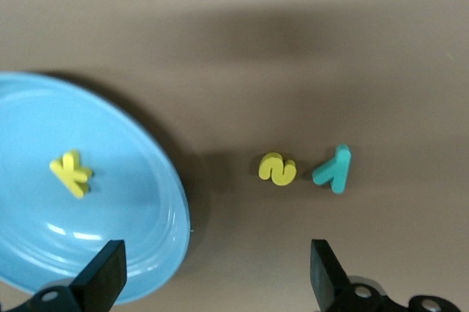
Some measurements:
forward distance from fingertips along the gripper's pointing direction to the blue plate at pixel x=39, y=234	0.09 m
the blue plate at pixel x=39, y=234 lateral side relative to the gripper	left
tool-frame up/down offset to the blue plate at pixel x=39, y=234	0.03 m down
